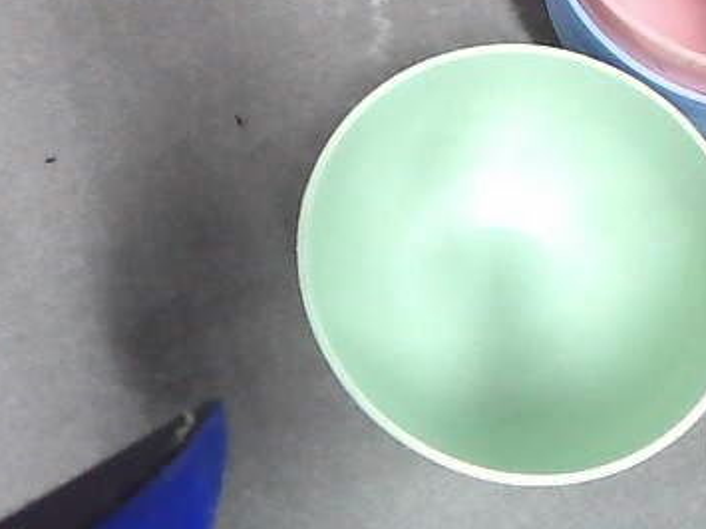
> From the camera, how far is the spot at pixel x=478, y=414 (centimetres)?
Around 31.4 centimetres.
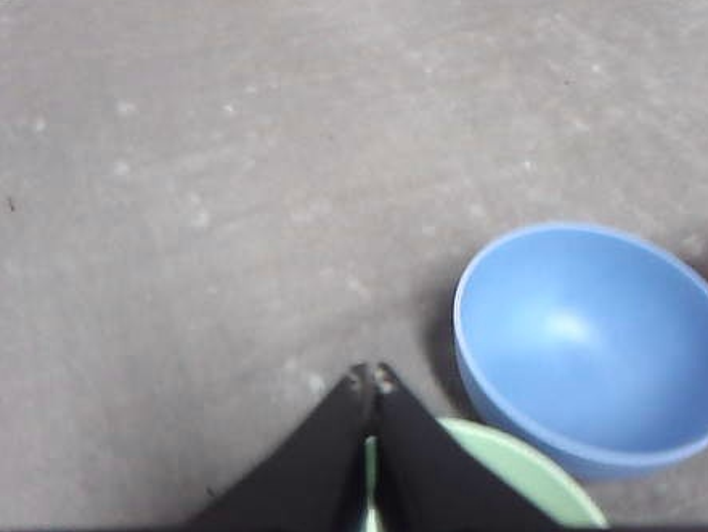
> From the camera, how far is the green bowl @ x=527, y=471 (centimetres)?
Around 33.1 centimetres.
